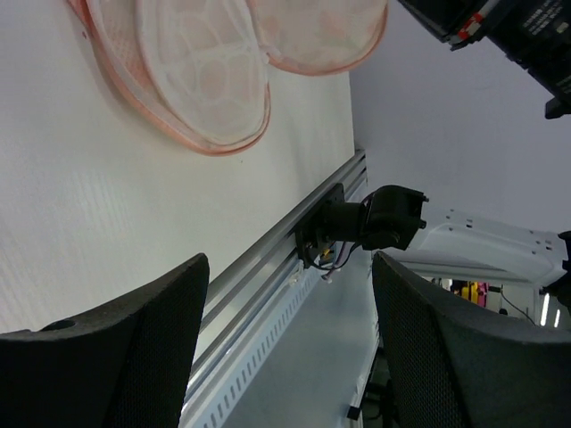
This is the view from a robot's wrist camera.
Depth estimate for the spot at (x=139, y=375), please. Use a full sentence.
=> Along the camera's viewing axis, the spot at (x=139, y=375) is 8 centimeters out.
Distance of the spot at (x=202, y=328) relative to the spot at (x=498, y=180)? Use a full sentence.
=> The Euclidean distance from the spot at (x=498, y=180) to the spot at (x=202, y=328) measures 68 centimeters.
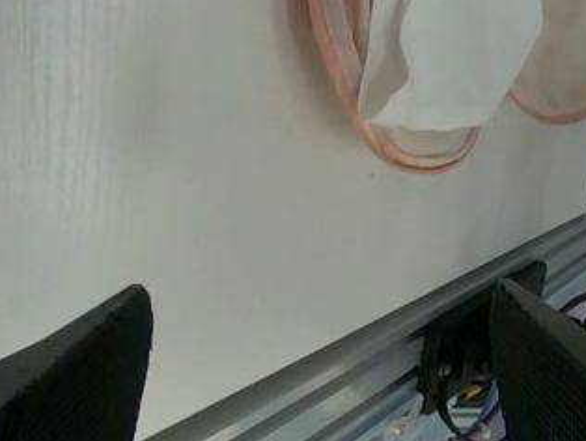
Depth estimate for the spot at (x=377, y=357), please. Use a full sentence.
=> Along the camera's viewing axis, the spot at (x=377, y=357) is 44 centimeters out.
Distance of the spot at (x=295, y=341) relative to the spot at (x=377, y=357)? Use a full sentence.
=> The Euclidean distance from the spot at (x=377, y=357) to the spot at (x=295, y=341) measures 9 centimeters.
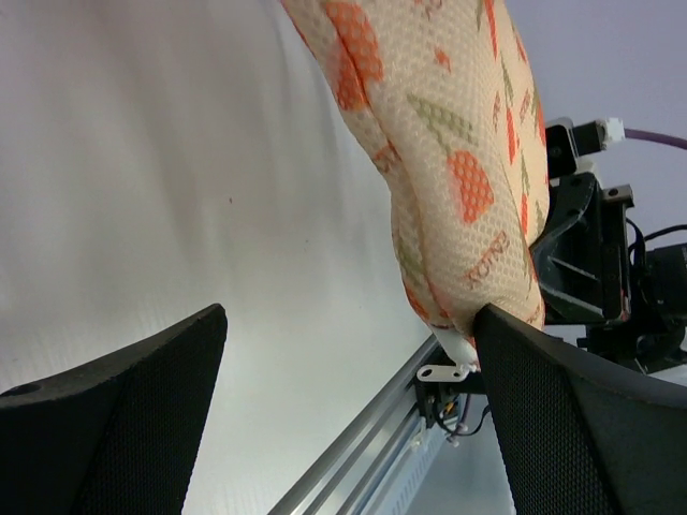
Depth estimate for the spot at (x=670, y=299), please. Use a full sentence.
=> Along the camera's viewing axis, the spot at (x=670, y=299) is 31 centimeters out.
Distance of the spot at (x=590, y=178) relative to the spot at (x=234, y=353)? Use a full sentence.
=> The Euclidean distance from the spot at (x=234, y=353) to the spot at (x=590, y=178) measures 26 centimeters.
